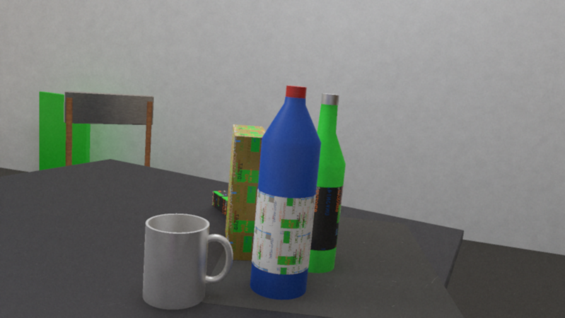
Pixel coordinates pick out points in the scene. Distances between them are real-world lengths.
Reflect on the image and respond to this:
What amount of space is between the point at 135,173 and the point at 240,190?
71.2cm

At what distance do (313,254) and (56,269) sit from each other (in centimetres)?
40.8

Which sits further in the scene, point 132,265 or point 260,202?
point 132,265

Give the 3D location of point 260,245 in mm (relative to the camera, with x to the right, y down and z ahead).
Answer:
(-33, 128, 709)

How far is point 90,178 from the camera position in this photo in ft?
4.34

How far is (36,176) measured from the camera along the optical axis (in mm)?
1284

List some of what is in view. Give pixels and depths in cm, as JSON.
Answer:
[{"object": "box", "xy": [243, 189], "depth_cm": 81.9}, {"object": "bottle", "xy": [285, 200], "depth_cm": 68.2}, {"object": "mug", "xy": [179, 260], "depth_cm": 64.1}]

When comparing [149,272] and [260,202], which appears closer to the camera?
[149,272]

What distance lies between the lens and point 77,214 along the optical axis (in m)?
1.01

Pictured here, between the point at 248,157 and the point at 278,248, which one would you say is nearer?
the point at 278,248

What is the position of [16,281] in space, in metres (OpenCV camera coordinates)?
(-0.384, 0.176, 0.694)

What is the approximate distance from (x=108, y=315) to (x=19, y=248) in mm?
291

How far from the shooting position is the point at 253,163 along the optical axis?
31.98 inches

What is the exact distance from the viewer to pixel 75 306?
0.64 metres

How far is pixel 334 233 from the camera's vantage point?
819 millimetres

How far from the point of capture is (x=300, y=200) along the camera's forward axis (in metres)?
0.69

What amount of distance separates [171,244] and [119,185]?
69.6 centimetres

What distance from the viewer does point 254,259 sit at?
72.3cm
